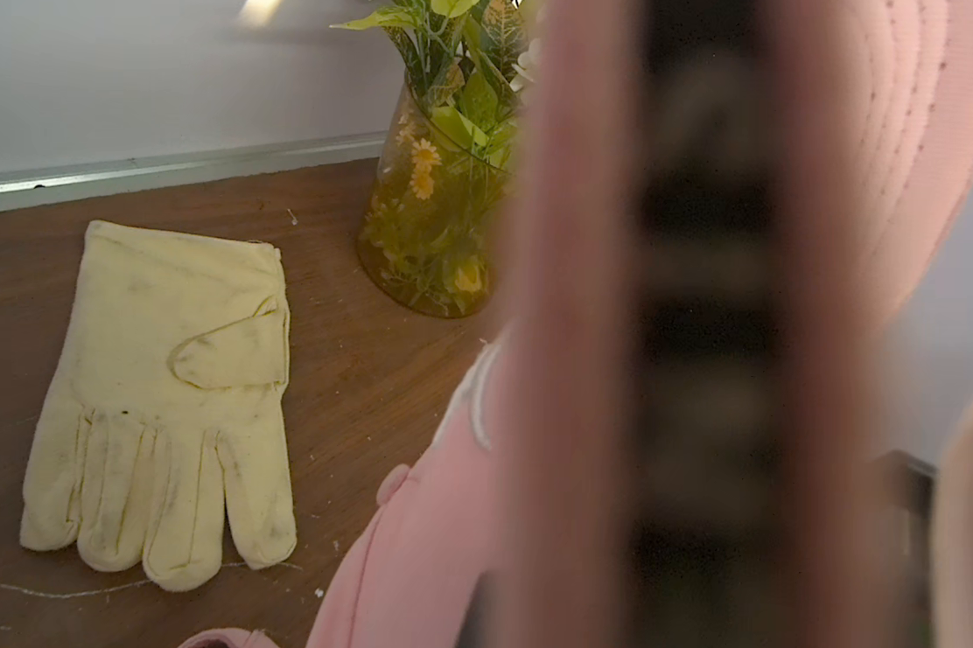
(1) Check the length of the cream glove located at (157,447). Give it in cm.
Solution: 22.6 centimeters
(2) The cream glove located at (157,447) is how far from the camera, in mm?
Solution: 343 millimeters
